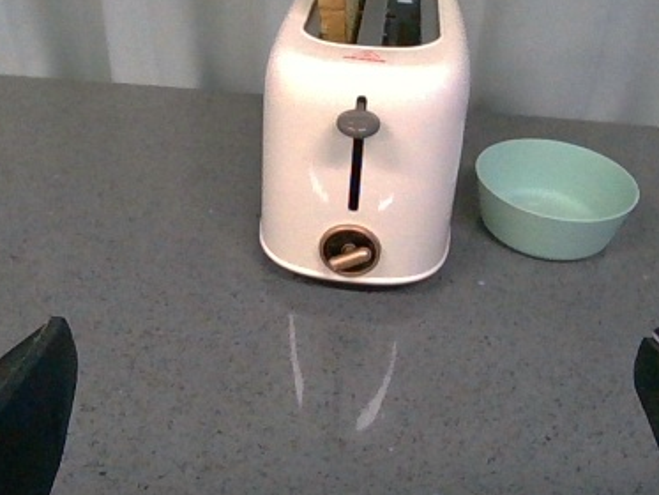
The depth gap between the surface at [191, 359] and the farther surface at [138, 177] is 17.2 centimetres.
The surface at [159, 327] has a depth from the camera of 44.7 centimetres.
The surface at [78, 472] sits 35.6 centimetres from the camera.
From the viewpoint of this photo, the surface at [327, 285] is 48.9 centimetres away.
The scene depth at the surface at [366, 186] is 42.3 centimetres.
